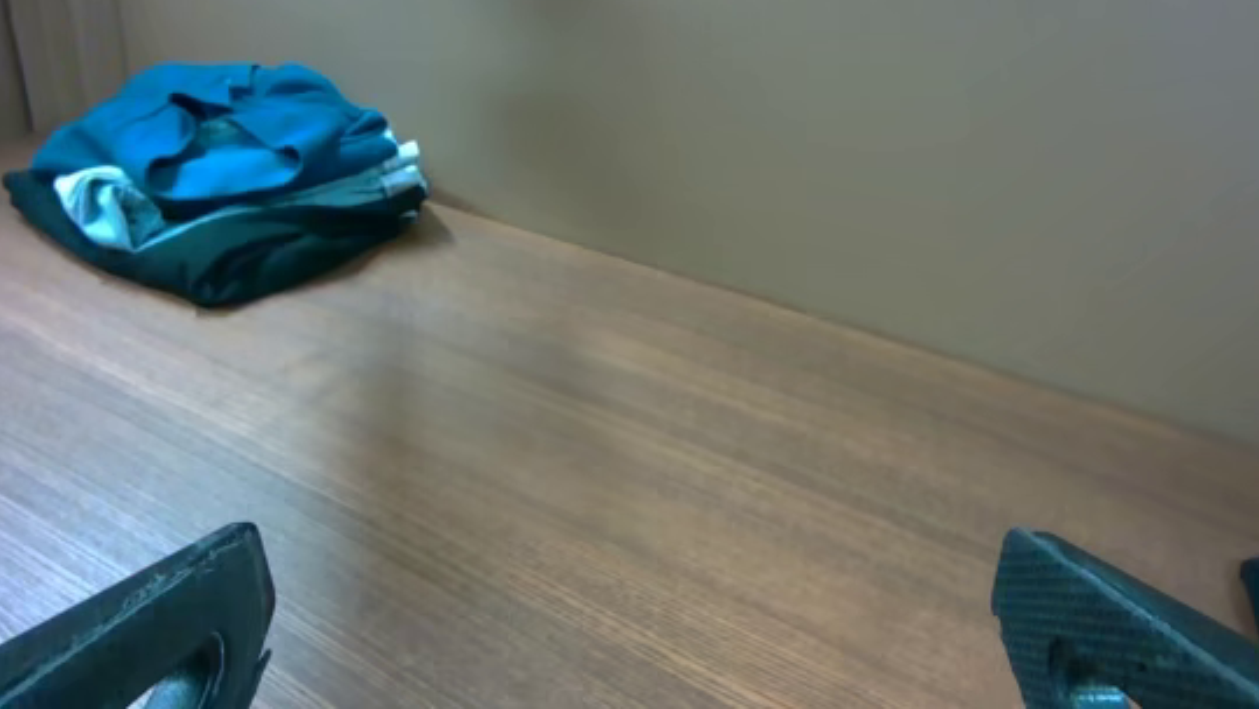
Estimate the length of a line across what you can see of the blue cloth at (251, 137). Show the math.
Real size ≈ 26.6 cm
Opposite edges: (52, 137), (388, 137)
Apparent size = 388 - 52 = 336 px
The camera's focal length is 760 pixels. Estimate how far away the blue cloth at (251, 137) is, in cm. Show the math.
Distance from the camera = focal length × real size / apparent size = 760 × 26.6 / 336 = 60.2 cm
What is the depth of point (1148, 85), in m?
0.488
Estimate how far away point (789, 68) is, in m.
0.584
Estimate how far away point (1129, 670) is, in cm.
7.2
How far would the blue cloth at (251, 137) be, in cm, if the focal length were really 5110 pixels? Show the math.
Distance from the camera = focal length × real size / apparent size = 5110 × 26.6 / 336 = 404.5 cm
